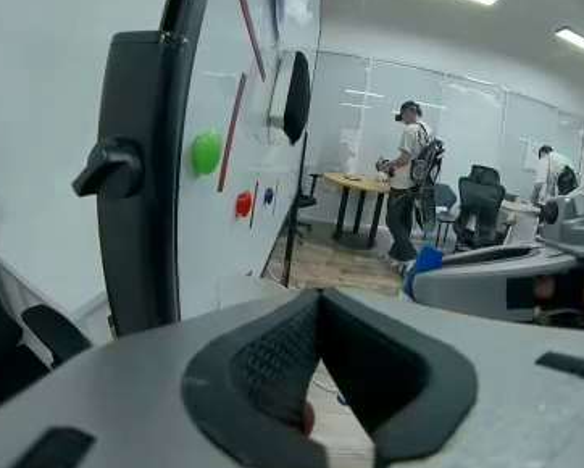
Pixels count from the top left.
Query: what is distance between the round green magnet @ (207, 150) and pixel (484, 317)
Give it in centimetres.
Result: 19.5 centimeters
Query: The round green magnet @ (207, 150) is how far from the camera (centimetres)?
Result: 13.9 centimeters
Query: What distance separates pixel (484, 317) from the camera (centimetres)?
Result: 12.2 centimeters
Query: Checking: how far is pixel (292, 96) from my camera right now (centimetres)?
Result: 29.7 centimeters
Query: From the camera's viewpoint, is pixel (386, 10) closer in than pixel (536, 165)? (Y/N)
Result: Y
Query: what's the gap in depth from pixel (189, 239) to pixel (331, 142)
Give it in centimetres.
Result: 289.2 centimeters
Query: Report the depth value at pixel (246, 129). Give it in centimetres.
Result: 22.9 centimeters
